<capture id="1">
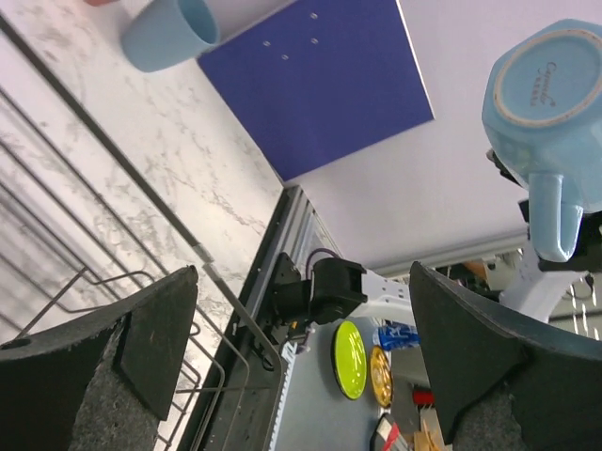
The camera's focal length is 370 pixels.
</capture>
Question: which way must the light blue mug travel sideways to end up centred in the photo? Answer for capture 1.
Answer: Left

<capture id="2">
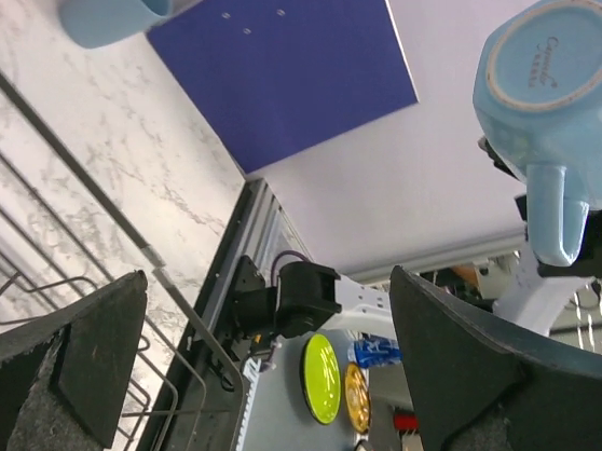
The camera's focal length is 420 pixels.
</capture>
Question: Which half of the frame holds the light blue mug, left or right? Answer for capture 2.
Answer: Right

